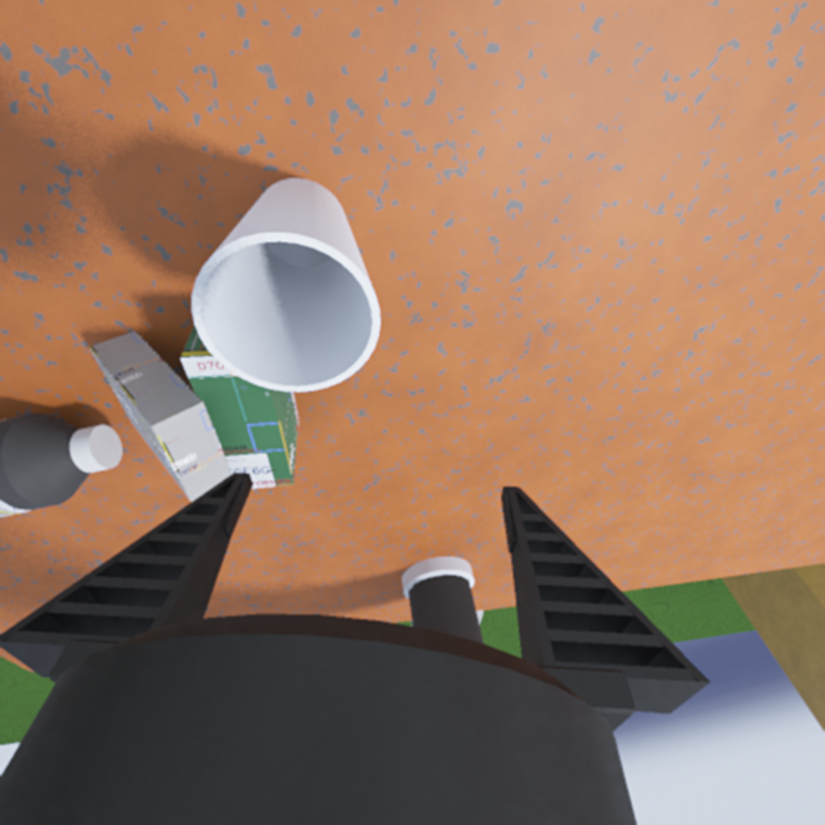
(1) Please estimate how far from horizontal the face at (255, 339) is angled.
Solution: 84 deg.
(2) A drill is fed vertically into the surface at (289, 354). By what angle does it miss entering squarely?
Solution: 84 deg.
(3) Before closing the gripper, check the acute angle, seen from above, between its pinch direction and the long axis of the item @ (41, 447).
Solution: 11 deg.
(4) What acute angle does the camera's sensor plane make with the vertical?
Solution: 46 deg.
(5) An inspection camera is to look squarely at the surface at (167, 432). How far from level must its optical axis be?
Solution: 53 deg.
